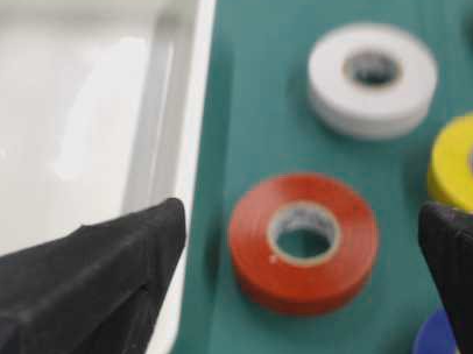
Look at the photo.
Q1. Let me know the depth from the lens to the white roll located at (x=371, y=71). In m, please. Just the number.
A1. 0.457

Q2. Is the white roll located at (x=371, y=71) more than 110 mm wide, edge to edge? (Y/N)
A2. N.

